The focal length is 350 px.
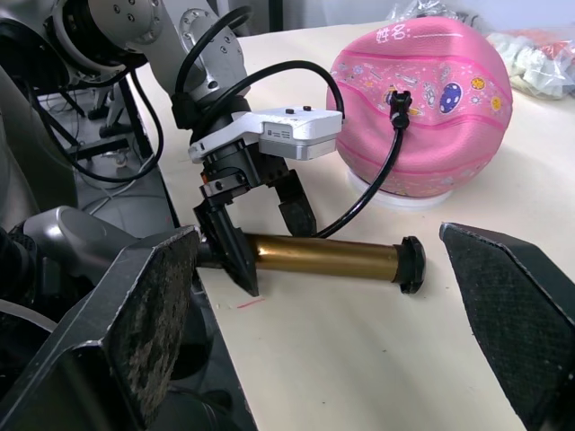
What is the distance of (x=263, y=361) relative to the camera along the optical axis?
22.2cm

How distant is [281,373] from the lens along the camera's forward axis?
0.216 meters

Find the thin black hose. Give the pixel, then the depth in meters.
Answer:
[368,192], 0.278 meters

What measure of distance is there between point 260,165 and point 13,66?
22.3 cm

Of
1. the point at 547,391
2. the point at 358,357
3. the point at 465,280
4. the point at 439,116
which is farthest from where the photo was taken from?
the point at 439,116

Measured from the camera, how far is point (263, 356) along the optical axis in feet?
0.735

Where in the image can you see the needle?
[400,101]

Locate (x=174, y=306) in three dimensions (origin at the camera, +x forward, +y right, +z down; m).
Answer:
(0.081, -0.026, 0.022)

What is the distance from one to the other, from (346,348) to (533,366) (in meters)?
0.175

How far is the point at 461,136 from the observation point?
0.880 ft

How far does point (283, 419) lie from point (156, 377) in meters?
0.153

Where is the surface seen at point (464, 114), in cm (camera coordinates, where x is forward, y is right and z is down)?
(27.1, 13.8, -7.7)

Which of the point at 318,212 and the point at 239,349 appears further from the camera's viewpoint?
the point at 318,212

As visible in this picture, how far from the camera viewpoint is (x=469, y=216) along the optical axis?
0.330 m

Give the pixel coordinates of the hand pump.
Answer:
(314, 257)

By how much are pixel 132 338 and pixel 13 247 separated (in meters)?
0.300

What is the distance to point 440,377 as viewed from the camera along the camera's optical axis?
8.40 inches

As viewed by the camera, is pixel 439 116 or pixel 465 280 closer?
pixel 465 280

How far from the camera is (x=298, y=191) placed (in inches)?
11.38

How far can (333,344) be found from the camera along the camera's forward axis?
0.756 ft
